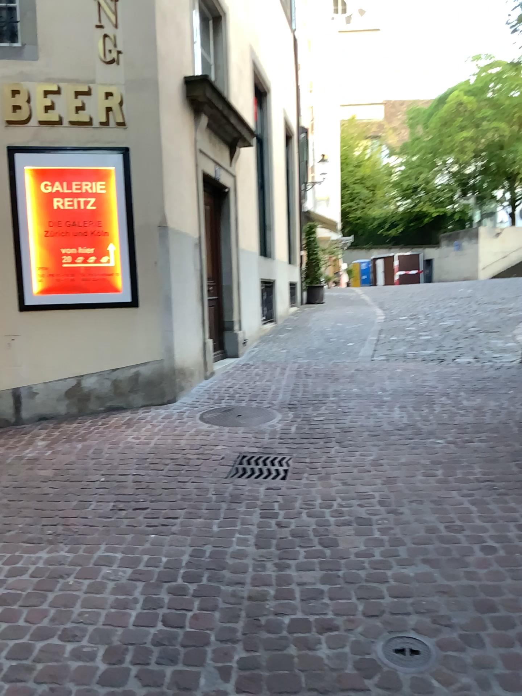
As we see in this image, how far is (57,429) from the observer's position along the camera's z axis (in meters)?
4.98

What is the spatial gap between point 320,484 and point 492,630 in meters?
1.55

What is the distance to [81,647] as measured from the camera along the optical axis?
201 cm

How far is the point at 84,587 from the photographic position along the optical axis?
93.4 inches

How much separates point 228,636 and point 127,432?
2.91 meters

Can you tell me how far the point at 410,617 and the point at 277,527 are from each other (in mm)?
930

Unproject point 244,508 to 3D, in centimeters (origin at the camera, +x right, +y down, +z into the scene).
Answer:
(-8, 92, 319)

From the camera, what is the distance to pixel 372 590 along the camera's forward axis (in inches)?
91.7

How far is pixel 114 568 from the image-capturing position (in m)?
2.54

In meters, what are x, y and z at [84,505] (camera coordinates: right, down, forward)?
(-0.98, 0.92, 3.24)

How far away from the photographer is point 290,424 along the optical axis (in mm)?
4844

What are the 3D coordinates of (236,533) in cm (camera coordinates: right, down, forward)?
(-12, 96, 289)

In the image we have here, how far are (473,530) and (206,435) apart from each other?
240 centimetres

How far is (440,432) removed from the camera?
4312 millimetres

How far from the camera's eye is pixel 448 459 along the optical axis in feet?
12.3

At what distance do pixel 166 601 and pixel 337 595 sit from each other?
26.7 inches

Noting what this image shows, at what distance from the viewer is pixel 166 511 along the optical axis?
10.4ft
